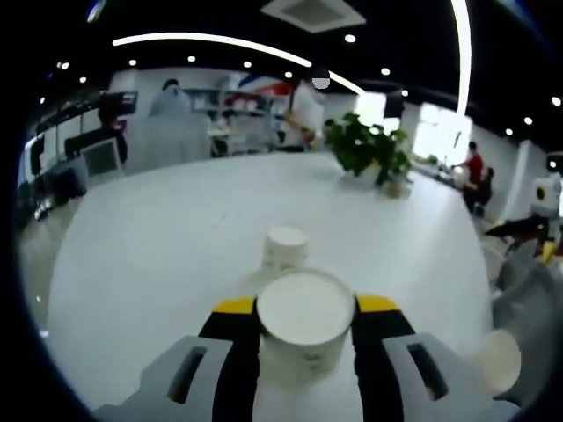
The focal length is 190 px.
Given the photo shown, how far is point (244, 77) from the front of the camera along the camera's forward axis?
392.5 centimetres

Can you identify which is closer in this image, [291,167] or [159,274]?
[159,274]

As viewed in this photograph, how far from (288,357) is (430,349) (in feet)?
0.234

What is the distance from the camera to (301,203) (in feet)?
1.709

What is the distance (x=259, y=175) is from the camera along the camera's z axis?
70.2 centimetres

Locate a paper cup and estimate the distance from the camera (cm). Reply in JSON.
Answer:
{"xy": [304, 316], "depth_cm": 8.5}

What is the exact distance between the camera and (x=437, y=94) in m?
2.788

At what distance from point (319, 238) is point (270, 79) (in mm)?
5765

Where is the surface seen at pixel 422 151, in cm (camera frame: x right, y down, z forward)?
(316.8, -168.2, 393.3)

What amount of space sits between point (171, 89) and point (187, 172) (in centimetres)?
170.1

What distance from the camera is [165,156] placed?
70.4cm

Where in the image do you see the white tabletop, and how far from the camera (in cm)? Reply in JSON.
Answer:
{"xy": [158, 246], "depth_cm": 27.2}

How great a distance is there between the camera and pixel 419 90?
10.000 ft

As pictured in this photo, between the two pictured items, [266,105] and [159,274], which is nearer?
[159,274]

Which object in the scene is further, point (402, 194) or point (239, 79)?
point (239, 79)

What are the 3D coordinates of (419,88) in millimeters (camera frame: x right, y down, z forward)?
(2812, -3047, 3013)

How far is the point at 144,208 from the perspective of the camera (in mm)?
369

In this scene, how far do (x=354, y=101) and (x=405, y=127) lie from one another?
5.665 feet

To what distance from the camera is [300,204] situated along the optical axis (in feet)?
1.691
